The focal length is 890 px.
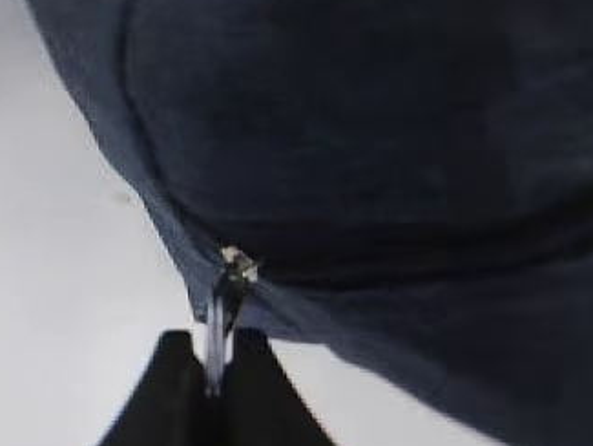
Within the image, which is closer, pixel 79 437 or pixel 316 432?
pixel 316 432

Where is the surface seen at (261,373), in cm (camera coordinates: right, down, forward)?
(-0.4, 1.7, 10.3)

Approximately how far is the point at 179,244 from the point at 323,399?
79mm

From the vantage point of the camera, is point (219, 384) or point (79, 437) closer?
point (219, 384)

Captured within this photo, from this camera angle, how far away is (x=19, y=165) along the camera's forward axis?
0.262m

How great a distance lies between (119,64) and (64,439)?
11.9 centimetres

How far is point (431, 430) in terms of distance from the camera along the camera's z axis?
335 millimetres

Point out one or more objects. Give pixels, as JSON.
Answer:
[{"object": "bag", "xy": [488, 74]}]

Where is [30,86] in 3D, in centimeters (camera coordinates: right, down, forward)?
(-7.9, -4.1, 26.0)

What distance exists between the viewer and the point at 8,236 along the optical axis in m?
0.264

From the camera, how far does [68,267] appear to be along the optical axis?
0.895 feet

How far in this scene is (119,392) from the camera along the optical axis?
28.5cm

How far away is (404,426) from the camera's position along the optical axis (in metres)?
0.330

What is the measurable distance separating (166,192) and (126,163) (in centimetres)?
1.5

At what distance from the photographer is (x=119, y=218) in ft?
0.908

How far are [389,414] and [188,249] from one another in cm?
10.2

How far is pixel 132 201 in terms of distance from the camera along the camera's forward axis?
0.277 m
